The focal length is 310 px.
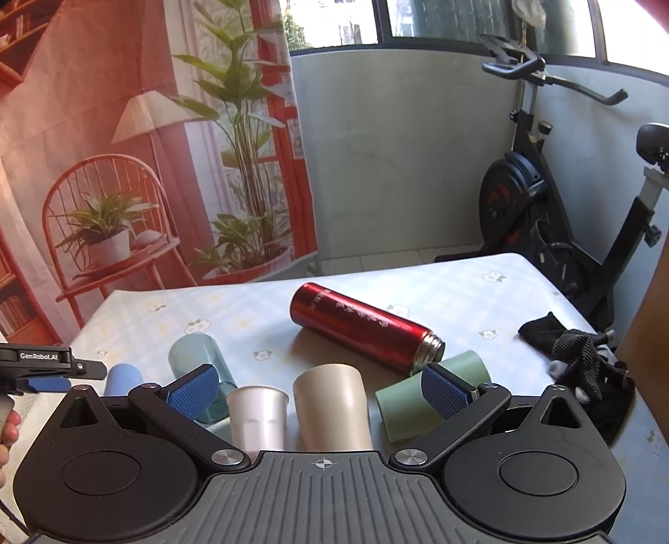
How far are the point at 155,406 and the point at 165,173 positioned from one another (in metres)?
0.890

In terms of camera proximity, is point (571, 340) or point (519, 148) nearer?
point (571, 340)

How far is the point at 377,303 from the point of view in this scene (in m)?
0.457

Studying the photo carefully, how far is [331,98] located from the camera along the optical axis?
108.1 centimetres

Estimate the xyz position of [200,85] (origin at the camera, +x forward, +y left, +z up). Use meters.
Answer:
(0.700, 0.350, 0.594)

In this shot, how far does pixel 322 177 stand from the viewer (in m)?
1.275

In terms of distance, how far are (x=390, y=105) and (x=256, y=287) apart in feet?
3.355

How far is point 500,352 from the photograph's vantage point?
339 millimetres

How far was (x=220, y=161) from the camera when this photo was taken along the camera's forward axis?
0.853 m

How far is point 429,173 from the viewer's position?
4.141 ft

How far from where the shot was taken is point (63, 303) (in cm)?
71.4

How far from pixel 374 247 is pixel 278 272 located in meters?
0.547

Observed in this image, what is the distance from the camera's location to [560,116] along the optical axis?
815 mm

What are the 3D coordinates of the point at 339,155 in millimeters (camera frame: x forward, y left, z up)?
(1221, -68, 572)

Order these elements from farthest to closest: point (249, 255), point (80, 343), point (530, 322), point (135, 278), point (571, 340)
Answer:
point (249, 255)
point (135, 278)
point (80, 343)
point (530, 322)
point (571, 340)

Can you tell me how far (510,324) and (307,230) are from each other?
2.839ft

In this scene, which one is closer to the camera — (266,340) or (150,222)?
(266,340)

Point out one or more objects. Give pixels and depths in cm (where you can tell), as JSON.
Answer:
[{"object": "black glove", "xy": [581, 355], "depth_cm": 25.9}, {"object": "white cup", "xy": [257, 419], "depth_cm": 25.9}, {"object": "cream cup", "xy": [333, 408], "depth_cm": 25.1}, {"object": "green cup", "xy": [417, 395]}]
